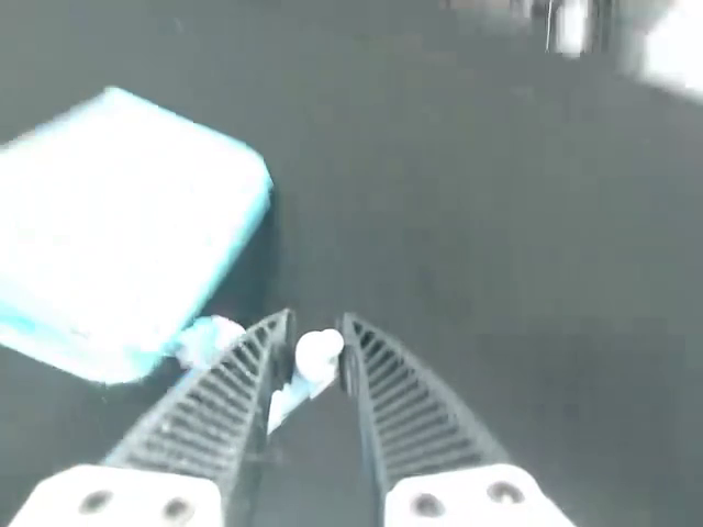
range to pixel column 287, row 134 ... 405 millimetres.
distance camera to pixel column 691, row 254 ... 386 millimetres.
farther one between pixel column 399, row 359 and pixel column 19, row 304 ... Pixel column 19, row 304.
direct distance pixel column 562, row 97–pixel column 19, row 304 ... 432 millimetres.
